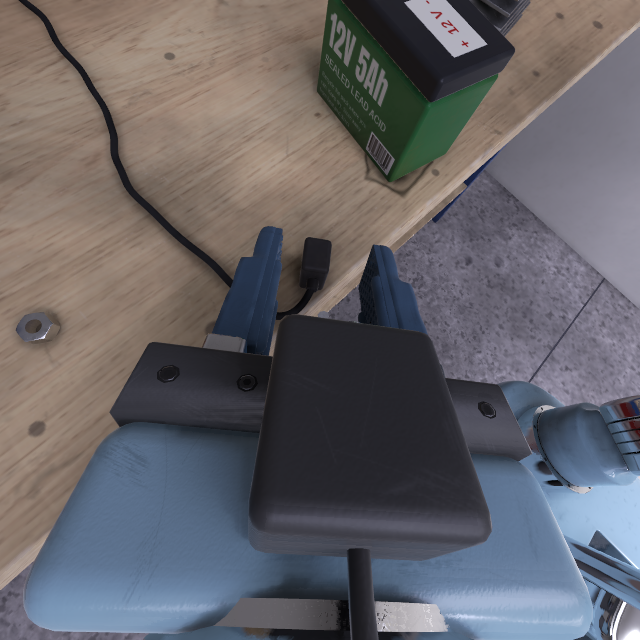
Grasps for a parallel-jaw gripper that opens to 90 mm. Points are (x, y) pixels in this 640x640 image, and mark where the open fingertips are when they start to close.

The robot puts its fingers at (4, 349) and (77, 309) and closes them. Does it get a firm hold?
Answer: Yes

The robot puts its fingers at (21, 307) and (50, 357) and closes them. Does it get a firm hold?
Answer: Yes

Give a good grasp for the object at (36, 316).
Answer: [[22, 360], [61, 298]]

